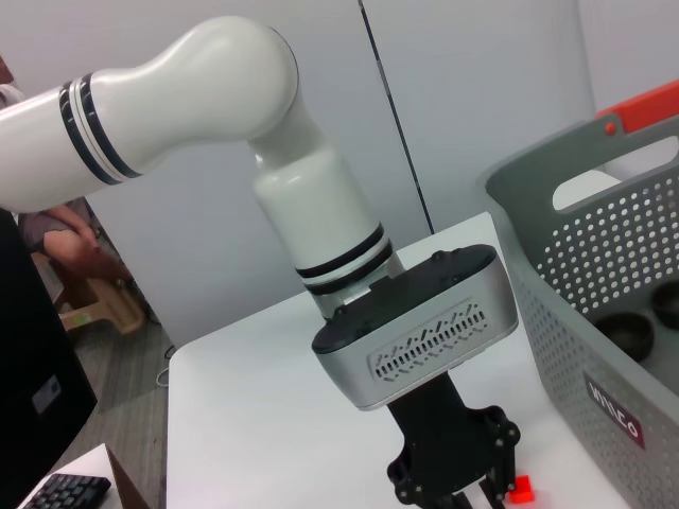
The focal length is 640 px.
Prompt: Estimate how far from the lens the surface at column 246, row 24 is.
A: 106 cm
B: 59 cm
C: 33 cm
Response: C

Prompt: From the camera, how far is the surface at column 126, row 285?
A: 471 cm
B: 234 cm
Response: B

Prompt: From the camera, how far is the surface at column 123, row 369?
A: 220 cm
B: 127 cm
C: 73 cm
Response: A

Prompt: What is the true 3D distance from the surface at column 123, row 369 to the surface at column 639, row 461?
A: 418 cm
B: 208 cm
C: 103 cm
Response: B

Prompt: How far off is the surface at column 551, row 280 from whoever took this picture?
A: 106 cm
B: 52 cm
Response: B

